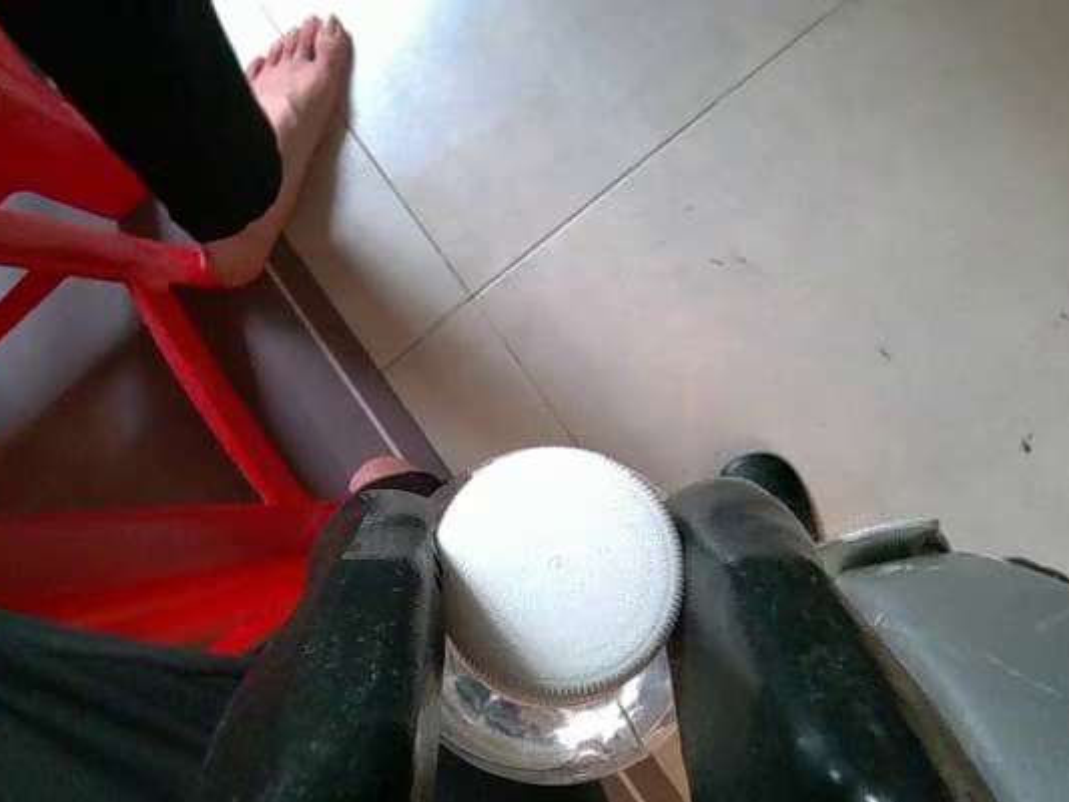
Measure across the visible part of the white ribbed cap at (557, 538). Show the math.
Real size ≈ 2.8 cm
Opposite edges: (547, 447), (576, 698)
Size in pixels = √((576 - 547)² + (698 - 447)²) = 253 px
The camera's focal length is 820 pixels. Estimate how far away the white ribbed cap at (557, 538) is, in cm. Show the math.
Depth = focal length × real size / size in pixels = 820 × 2.8 / 253 = 9.1 cm
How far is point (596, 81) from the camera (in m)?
0.653
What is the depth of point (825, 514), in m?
0.632
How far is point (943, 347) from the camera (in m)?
0.610
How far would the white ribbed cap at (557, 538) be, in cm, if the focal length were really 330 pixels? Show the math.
Depth = focal length × real size / size in pixels = 330 × 2.8 / 253 = 3.7 cm
